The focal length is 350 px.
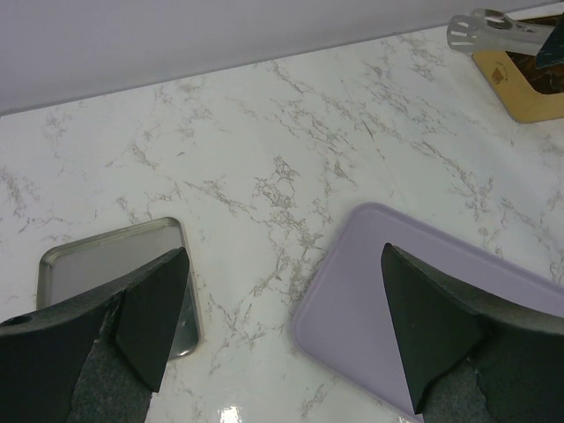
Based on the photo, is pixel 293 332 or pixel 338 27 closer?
pixel 293 332

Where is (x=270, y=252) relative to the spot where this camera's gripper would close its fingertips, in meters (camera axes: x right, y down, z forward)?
(-0.021, 0.034, 0.305)

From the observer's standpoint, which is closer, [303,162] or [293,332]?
[293,332]

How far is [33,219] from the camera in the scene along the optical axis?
19.12 inches

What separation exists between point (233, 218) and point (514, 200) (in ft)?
1.295

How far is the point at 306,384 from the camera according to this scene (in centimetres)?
37.8

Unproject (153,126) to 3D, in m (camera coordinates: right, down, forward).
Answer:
(-0.219, -0.141, 0.565)

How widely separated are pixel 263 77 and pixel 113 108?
263 mm

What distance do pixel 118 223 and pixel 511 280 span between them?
52.2 cm

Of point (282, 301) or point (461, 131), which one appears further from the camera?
point (461, 131)

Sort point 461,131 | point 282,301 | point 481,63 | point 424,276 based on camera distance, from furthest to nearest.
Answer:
point 481,63, point 461,131, point 282,301, point 424,276

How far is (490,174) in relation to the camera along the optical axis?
505mm

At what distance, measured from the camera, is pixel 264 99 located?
0.588 m

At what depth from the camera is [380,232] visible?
460 mm

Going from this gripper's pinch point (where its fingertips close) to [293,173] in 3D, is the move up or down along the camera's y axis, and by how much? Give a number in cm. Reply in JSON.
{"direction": "up", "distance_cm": 7.7}

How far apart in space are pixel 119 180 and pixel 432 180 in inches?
18.24

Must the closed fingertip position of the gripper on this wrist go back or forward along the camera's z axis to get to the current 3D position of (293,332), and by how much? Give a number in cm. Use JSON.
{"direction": "forward", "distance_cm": 24.5}

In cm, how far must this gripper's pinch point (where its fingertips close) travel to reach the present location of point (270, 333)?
28.4

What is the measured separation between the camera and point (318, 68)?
62.2 cm

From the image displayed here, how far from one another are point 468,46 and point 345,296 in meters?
0.331

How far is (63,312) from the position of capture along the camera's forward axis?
0.262ft

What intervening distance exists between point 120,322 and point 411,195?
0.461m

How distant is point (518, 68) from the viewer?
54.3 cm

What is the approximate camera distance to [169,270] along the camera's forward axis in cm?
12.6

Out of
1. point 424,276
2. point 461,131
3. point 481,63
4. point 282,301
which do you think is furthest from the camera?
point 481,63

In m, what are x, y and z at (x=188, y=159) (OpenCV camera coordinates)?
(-0.152, -0.082, 0.530)

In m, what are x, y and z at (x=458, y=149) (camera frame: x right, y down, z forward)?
(0.264, -0.097, 0.528)
